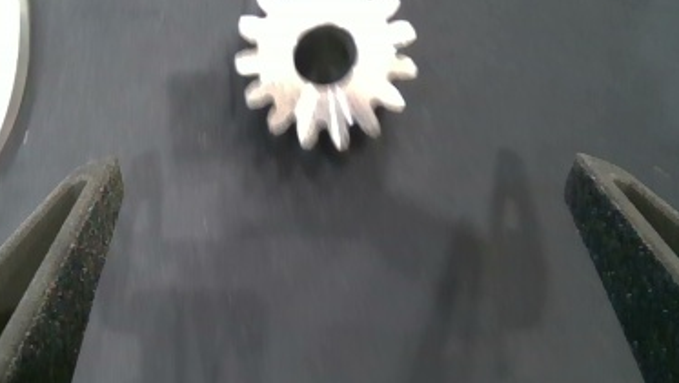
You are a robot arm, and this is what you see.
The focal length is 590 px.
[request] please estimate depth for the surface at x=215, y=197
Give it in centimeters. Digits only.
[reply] 16.7
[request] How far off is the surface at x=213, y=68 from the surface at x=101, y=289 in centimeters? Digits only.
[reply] 7.3
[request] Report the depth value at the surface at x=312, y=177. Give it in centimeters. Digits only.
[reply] 16.8
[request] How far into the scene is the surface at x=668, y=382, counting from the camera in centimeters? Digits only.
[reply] 9.5
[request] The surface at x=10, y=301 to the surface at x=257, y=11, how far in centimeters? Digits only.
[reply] 10.2
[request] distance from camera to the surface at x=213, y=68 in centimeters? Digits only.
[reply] 16.1
